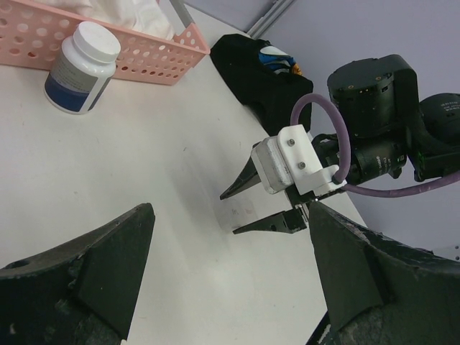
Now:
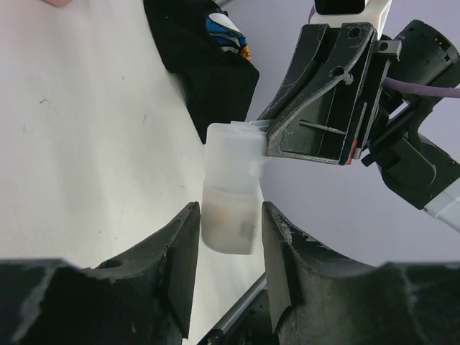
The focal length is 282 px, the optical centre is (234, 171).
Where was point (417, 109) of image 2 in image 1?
moved
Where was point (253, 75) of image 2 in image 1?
[308, 85]
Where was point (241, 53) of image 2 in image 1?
[292, 71]
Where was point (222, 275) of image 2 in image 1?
hidden
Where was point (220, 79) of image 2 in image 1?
[283, 97]
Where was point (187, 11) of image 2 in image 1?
[243, 54]
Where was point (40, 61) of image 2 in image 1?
[175, 124]
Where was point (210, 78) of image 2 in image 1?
[276, 99]
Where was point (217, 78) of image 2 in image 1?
[281, 98]
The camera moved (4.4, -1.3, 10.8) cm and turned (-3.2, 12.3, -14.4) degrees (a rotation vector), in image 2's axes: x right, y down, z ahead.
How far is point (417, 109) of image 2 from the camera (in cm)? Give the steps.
In image 1: it moved, so can't triangulate
Estimated depth ≈ 25.8 cm
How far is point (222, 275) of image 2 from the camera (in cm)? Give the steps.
In image 1: hidden, so can't triangulate
Estimated depth ≈ 45.0 cm
